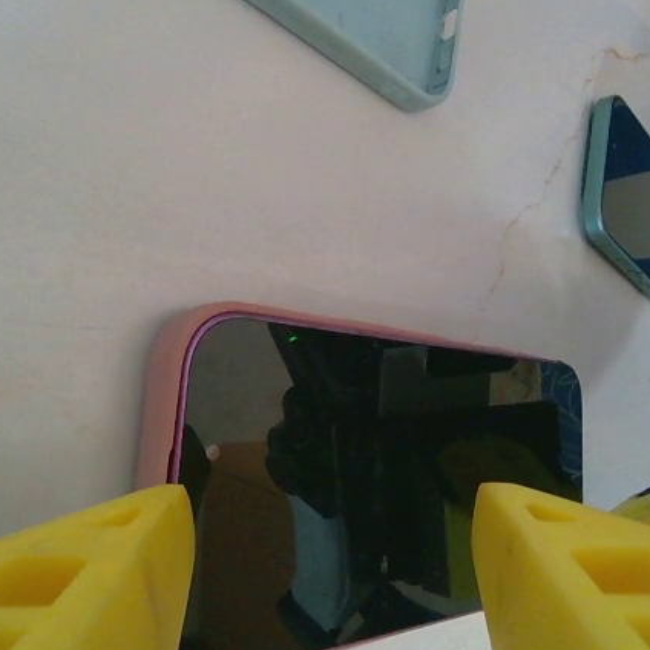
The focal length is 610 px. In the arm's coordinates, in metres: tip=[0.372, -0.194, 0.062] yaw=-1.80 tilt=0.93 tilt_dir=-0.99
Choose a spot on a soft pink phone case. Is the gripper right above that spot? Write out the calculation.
Soft pink phone case: pixel (170, 361)
Spot straight below the gripper: (220, 491)
Error right in the image ≈ -0.011 m
Error up in the image ≈ 0.025 m
Image right, in the arm's axes = (cos(yaw), sin(yaw)) = (cos(-1.80), sin(-1.80)) = (-0.227, -0.974)
Image up, in the arm's axes = (-sin(yaw), cos(yaw)) = (0.974, -0.227)
Move = error right × image right + error up × image up = -0.011 × (-0.227, -0.974) + 0.025 × (0.974, -0.227) = (0.027, 0.005) m
Goal = tip + move = (0.372, -0.194) + (0.027, 0.005) = (0.399, -0.189) m
Distance to move = √(0.027² + 0.005²) = 0.027 m
Lined up (within 0.02 m)? 0.027 ≥ 0.02, so no
